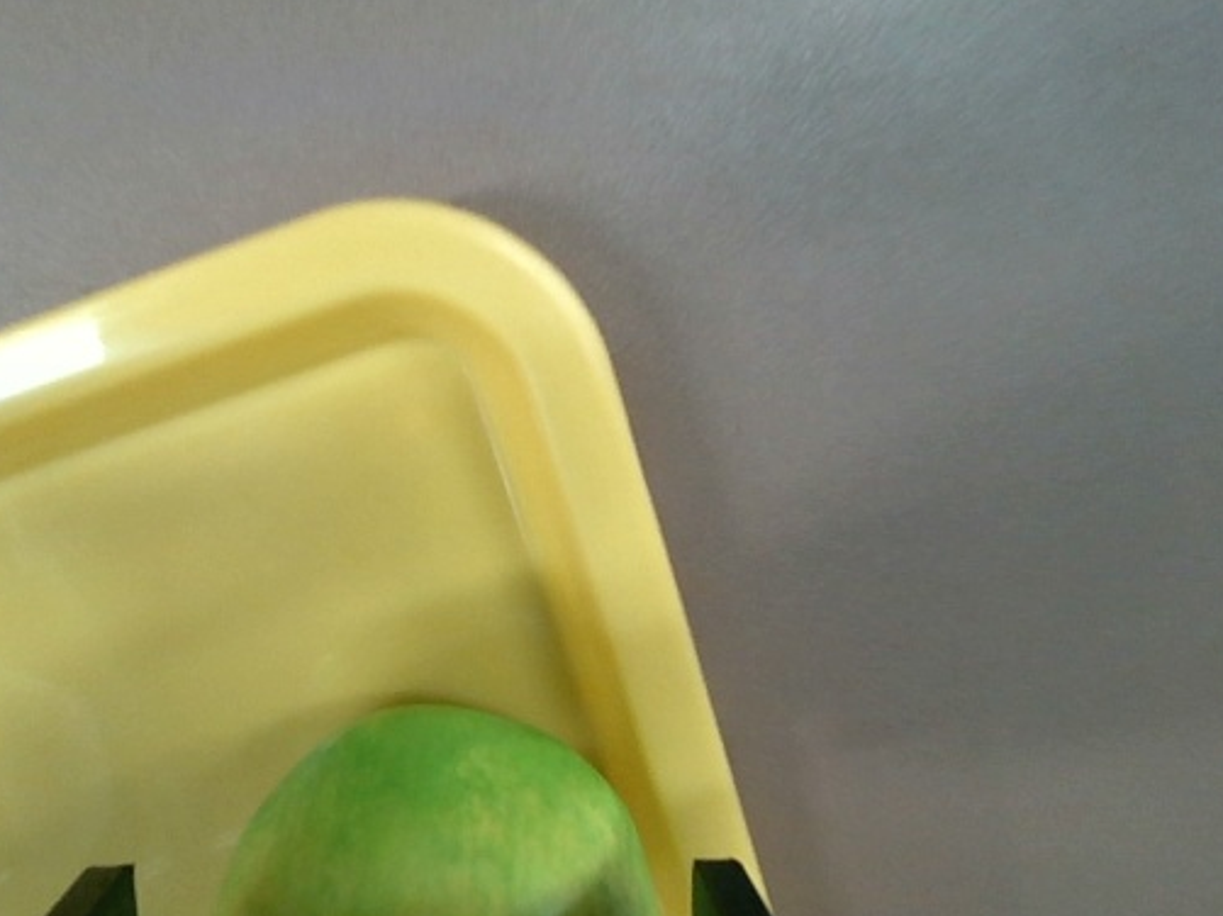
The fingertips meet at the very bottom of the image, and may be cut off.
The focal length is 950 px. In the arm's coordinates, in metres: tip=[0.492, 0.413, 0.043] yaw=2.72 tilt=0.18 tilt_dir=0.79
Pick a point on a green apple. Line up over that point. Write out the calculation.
Green apple: pixel (437, 914)
Where the gripper would land: (416, 880)
Offset right in the image ≈ 0.006 m
Offset up in the image ≈ 0.010 m (as if seen from straight overhead; perspective puts the point's pixel below the landing spot)
Image right, in the arm's axes = (cos(yaw), sin(yaw)) = (cos(2.72), sin(2.72)) = (-0.912, 0.409)
Image up, in the arm's axes = (-sin(yaw), cos(yaw)) = (-0.409, -0.912)
Move = offset right × image right + offset up × image up = 0.006 × (-0.912, 0.409) + 0.010 × (-0.409, -0.912) = (-0.010, -0.007) m
Goal = tip + move = (0.492, 0.413) + (-0.010, -0.007) = (0.482, 0.406) m
Distance to move = √((-0.010)² + (-0.007)²) = 0.012 m
Lined up before the move (within 0.02 m)? 0.012 < 0.02, so yes
